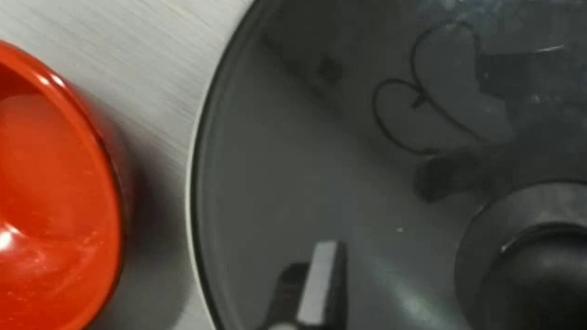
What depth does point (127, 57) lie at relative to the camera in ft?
1.247

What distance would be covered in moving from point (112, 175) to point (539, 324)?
0.221 metres

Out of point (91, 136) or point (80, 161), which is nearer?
point (91, 136)

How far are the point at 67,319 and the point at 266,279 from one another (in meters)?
0.176

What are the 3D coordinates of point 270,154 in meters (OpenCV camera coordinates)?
(-0.007, -0.003, 0.221)

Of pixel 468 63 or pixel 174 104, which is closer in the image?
pixel 468 63

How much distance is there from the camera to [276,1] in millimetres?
212

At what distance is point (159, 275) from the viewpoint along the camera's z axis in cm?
40.3

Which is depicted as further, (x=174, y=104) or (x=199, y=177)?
(x=174, y=104)

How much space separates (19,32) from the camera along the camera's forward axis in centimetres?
39.8

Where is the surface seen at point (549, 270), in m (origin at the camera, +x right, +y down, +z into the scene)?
(0.063, 0.026, 0.161)

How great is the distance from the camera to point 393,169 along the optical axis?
0.203 metres

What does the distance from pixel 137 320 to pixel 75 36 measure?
0.164 meters

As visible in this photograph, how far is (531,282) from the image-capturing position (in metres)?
0.162

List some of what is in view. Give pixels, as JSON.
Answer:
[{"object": "glass lid", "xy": [327, 135]}]

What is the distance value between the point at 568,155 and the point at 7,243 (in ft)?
1.111

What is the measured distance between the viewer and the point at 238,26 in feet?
0.718

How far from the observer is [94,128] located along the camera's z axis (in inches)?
12.82
